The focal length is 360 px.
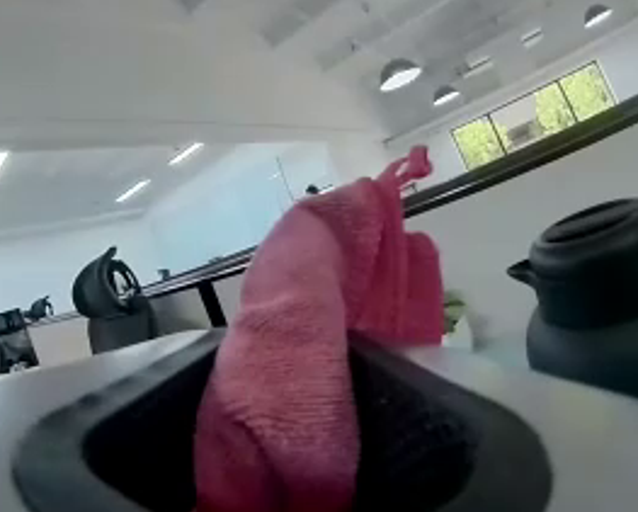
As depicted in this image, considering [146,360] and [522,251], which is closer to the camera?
[146,360]

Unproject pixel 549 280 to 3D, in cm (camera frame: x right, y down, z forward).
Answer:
(14.3, 2.1, 21.6)

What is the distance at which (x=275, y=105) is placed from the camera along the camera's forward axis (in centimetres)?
423.2

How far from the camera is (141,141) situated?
110.51 inches

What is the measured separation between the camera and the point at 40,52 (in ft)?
6.278

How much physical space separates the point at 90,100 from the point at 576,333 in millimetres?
3034

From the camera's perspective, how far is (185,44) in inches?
122.12

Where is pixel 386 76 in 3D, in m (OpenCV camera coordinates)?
(0.777, -1.911, 3.617)

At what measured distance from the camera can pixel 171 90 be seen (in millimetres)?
2927

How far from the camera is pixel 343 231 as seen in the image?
0.110 meters

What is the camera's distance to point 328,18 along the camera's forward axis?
407.9cm

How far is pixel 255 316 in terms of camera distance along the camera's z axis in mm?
95

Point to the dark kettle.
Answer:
(636, 306)

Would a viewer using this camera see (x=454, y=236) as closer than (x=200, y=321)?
Yes

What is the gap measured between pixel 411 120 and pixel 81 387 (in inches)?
253.65

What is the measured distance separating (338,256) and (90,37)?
3297mm

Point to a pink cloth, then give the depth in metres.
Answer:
(289, 416), 0.088 metres

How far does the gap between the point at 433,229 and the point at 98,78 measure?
2.895 meters
